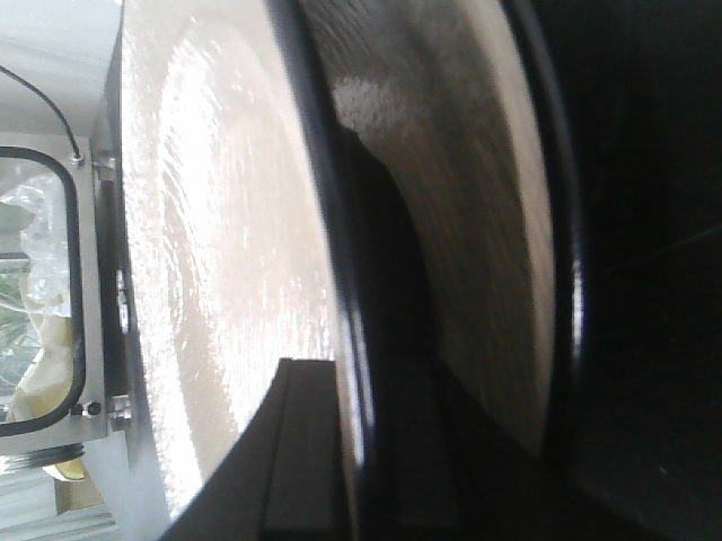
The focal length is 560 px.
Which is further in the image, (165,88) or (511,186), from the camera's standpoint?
(165,88)

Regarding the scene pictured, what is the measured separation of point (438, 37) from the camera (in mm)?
123

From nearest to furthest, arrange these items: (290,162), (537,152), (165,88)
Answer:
(537,152)
(290,162)
(165,88)

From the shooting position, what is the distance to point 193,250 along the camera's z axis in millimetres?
238

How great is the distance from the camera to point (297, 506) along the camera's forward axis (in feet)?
0.22

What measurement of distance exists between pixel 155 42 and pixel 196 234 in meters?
0.08

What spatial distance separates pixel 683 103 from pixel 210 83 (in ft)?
0.47

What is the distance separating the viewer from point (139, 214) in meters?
0.26

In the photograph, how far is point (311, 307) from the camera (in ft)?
0.58

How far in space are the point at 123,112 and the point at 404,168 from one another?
0.517 ft

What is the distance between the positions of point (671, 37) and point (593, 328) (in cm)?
5.3

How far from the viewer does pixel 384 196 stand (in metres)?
0.15

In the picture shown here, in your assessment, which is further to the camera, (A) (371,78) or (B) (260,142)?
(B) (260,142)

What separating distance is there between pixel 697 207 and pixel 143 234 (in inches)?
8.98

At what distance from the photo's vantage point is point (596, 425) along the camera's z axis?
0.12 metres

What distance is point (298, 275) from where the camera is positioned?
0.18 m

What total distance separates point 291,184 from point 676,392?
0.372 ft

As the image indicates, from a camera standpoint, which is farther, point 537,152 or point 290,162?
point 290,162

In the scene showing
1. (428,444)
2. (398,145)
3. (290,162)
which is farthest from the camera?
(290,162)

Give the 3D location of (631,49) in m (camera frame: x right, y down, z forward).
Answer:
(0.049, -0.037, 0.102)

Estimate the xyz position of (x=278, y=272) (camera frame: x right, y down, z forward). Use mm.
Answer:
(-28, 7, 192)

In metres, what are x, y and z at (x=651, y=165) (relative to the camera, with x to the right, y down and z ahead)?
(0.056, -0.017, 0.107)

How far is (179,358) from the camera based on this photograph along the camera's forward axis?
0.833ft
